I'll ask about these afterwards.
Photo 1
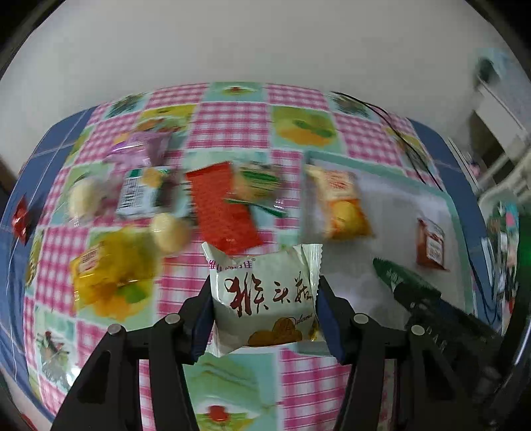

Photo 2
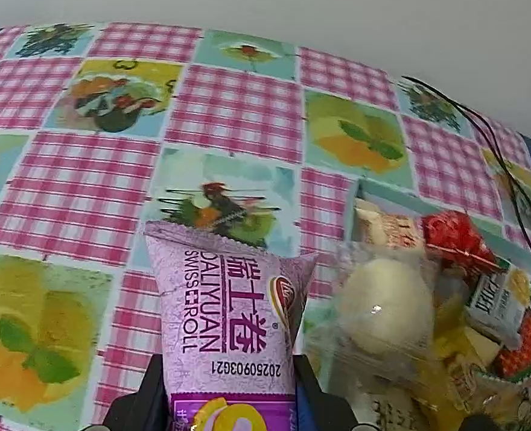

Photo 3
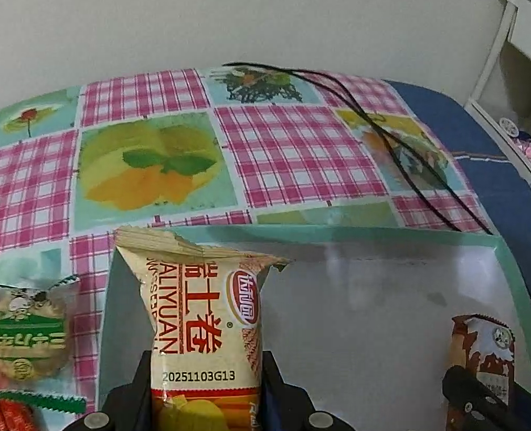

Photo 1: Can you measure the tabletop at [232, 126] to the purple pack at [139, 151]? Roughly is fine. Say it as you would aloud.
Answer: Six inches.
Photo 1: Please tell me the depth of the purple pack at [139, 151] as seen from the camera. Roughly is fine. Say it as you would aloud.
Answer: Nine inches.
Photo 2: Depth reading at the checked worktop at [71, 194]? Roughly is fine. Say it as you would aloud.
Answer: Ten inches.
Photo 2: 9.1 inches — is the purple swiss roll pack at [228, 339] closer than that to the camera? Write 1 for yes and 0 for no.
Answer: 1
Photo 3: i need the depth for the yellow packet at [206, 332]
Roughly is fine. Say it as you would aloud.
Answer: Three inches.
